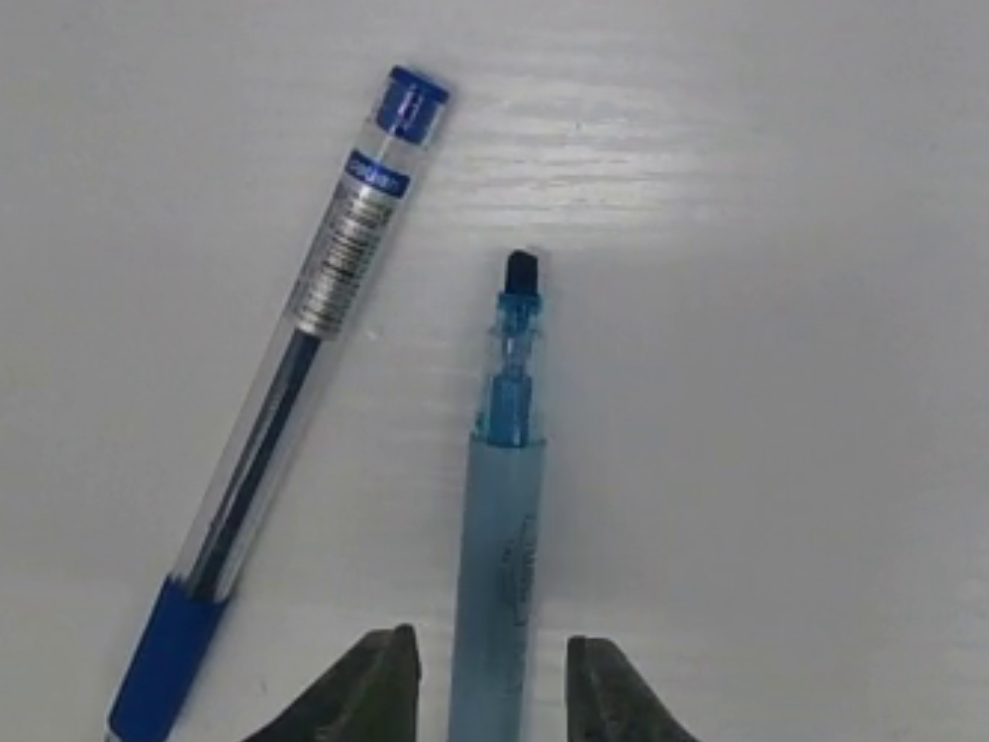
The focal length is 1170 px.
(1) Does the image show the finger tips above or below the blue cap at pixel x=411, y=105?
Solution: below
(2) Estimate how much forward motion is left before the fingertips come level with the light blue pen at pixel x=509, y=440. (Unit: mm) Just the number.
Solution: 31
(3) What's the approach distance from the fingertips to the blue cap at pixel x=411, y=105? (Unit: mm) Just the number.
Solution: 55
